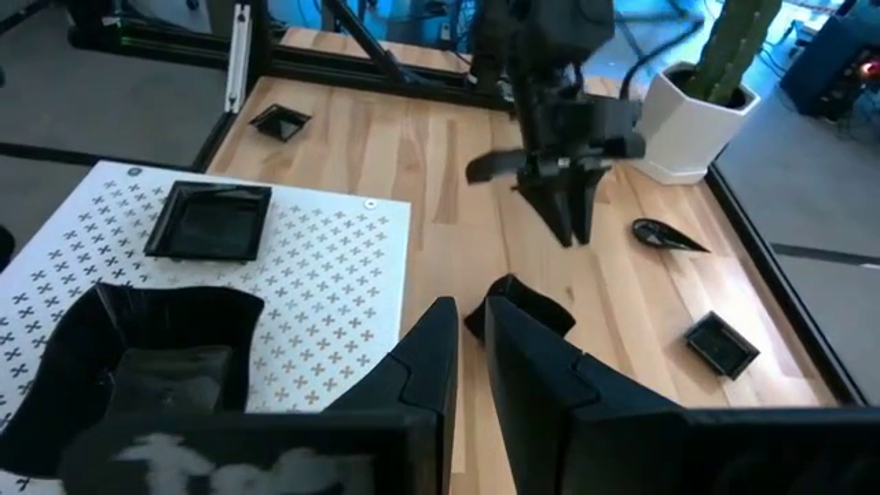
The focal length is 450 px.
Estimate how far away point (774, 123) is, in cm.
290.0
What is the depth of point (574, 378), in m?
0.07
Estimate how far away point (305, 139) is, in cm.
62.6
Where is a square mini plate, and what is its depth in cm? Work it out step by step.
Position in the image: (212, 217)
Edge pixels: (158, 217), (262, 225)
Span in pixels = √((262 - 158)² + (225 - 217)²) = 104 px
Real span ≈ 6.2 cm
Depth = focal length × real span / span in pixels = 450 × 6.2 / 104 = 26.8 cm
